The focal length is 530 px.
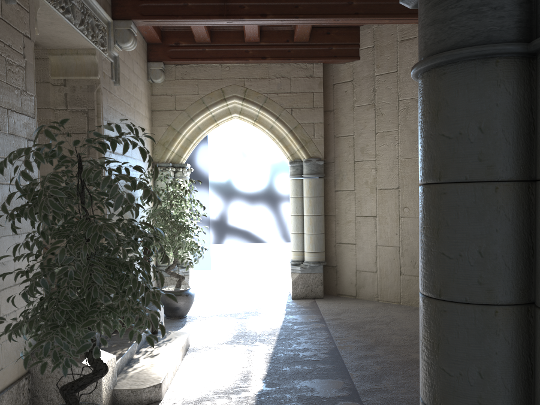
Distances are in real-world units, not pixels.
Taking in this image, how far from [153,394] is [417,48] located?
15.2 feet

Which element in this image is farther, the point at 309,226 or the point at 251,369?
the point at 309,226

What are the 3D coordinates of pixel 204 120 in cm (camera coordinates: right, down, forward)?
(-82, -103, 675)

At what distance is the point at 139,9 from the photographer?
16.4ft

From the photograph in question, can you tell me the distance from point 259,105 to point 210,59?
31.6 inches

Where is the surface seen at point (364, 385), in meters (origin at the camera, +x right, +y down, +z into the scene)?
(0.64, 1.23, 3.50)

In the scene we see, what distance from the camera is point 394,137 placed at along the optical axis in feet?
20.3

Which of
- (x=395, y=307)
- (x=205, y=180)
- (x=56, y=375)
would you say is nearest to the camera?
(x=56, y=375)

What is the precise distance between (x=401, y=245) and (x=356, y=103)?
5.98 ft

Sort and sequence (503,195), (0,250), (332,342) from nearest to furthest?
(503,195), (0,250), (332,342)

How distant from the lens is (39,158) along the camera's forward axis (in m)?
2.10

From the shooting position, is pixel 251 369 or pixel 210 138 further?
pixel 210 138

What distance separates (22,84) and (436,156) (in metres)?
2.76

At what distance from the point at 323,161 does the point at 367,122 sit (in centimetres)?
70

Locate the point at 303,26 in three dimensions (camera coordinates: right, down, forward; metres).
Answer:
(0.37, -1.93, 5.90)

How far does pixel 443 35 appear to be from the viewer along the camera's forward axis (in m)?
1.03

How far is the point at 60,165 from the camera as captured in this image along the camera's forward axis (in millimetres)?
2273

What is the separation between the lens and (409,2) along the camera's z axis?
120 cm

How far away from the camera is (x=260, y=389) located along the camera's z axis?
349 cm

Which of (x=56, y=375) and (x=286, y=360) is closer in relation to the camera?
(x=56, y=375)

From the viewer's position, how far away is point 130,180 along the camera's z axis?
7.30 ft

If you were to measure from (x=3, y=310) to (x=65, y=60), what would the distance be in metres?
2.49

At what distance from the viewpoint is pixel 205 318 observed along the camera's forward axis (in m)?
5.66
